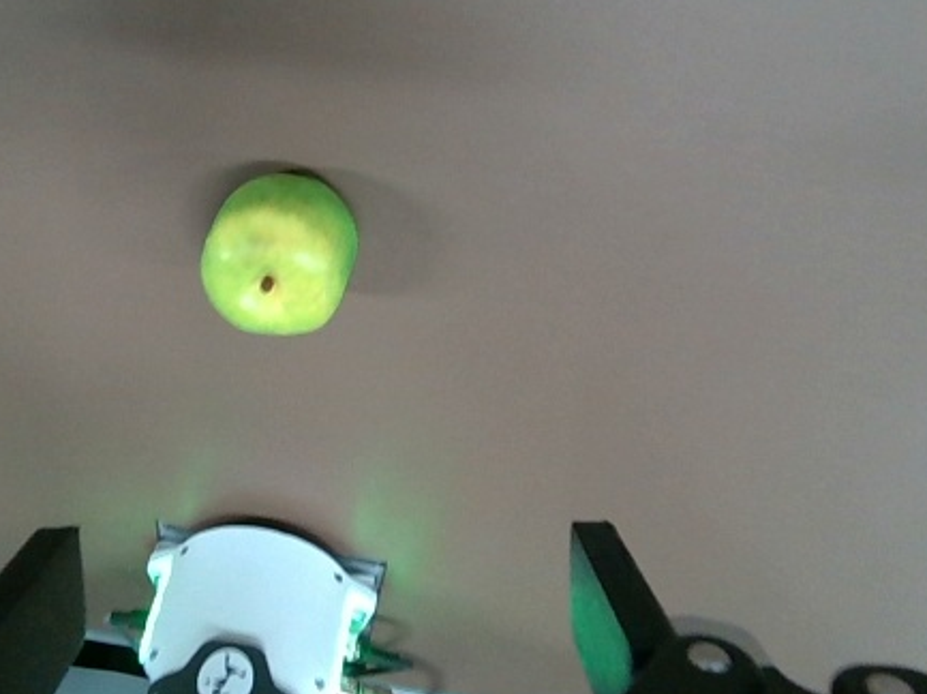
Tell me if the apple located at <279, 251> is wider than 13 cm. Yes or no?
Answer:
No
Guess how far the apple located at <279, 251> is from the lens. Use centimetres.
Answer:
40.1 cm
